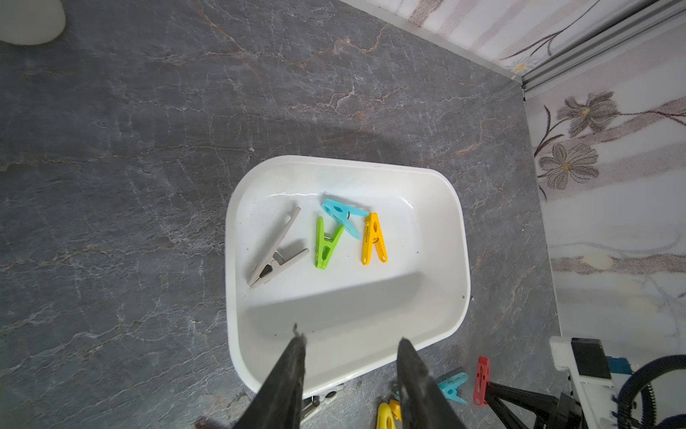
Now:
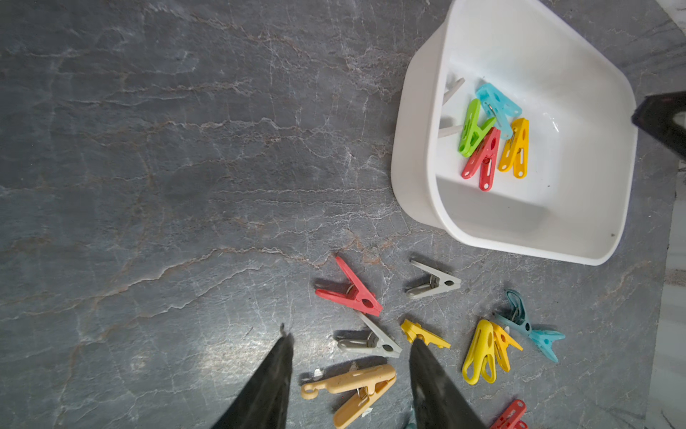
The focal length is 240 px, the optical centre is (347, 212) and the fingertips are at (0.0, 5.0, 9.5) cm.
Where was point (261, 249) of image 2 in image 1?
out of view
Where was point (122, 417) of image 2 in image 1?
out of view
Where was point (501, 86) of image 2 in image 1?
[345, 193]
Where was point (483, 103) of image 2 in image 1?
[330, 214]
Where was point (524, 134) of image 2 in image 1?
[375, 226]
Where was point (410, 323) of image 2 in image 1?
out of view
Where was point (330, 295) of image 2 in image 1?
out of view
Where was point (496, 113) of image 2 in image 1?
[342, 221]
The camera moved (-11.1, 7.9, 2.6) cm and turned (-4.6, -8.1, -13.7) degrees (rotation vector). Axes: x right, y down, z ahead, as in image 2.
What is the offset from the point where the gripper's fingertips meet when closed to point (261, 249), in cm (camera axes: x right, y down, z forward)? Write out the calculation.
Match in image 1: out of view, so can't triangulate
Estimated depth ≈ 16.3 cm
Right of the camera = (x − centre x) × depth ÷ focal length = (261 − 347) × 16.3 ÷ 240 = -5.8 cm
Down from the camera = (y − centre y) × depth ÷ focal length = (249 − 212) × 16.3 ÷ 240 = 2.5 cm
From the fingertips = (right, down, depth) − fingertips = (-5.8, 2.5, 16.3) − (0.0, 5.0, 9.5) = (-5.8, -2.5, 6.8) cm
Would the fingertips close on that exact spot? no
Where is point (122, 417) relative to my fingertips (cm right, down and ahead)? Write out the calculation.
Match in image 1: out of view, so can't triangulate
Estimated depth ≈ 13.8 cm
Right of the camera ≈ -13.1 cm
Down from the camera ≈ 11.1 cm
From the fingertips = (right, down, depth) − fingertips = (-13.1, 11.1, 13.8) − (0.0, 5.0, 9.5) = (-13.1, 6.1, 4.3) cm
Would the fingertips close on that exact spot? no
